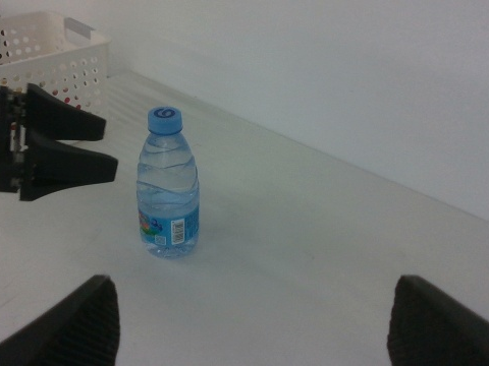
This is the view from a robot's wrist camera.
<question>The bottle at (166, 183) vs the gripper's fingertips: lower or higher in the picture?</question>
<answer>higher</answer>
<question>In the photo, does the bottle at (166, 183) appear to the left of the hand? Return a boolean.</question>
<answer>true</answer>
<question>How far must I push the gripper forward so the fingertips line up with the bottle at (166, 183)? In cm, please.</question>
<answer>31.5 centimeters</answer>
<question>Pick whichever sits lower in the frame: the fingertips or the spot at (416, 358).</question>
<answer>the spot at (416, 358)</answer>
